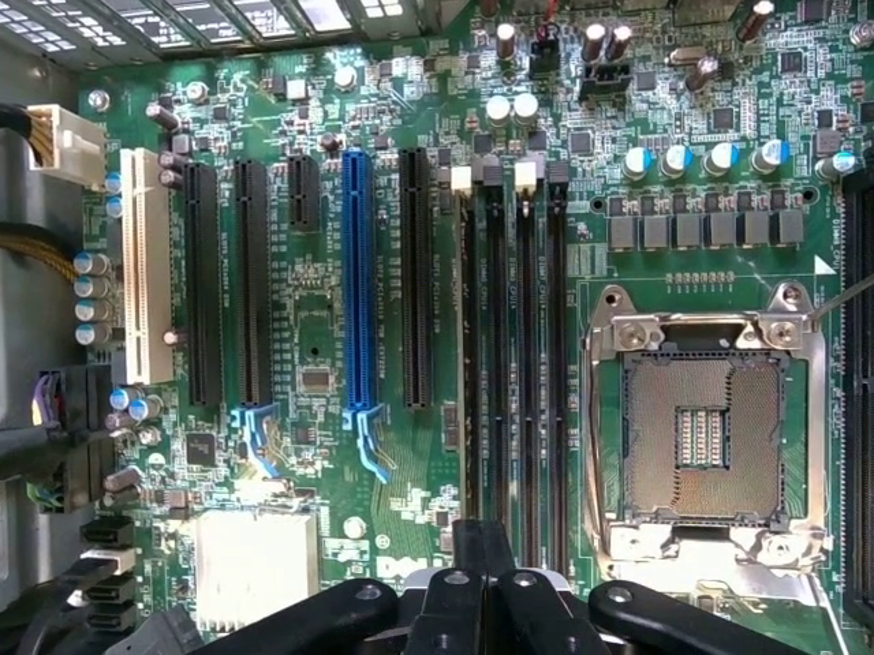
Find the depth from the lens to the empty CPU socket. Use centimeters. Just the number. 18.0
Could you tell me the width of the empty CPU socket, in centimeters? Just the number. 4.9
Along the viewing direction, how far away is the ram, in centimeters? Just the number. 19.0
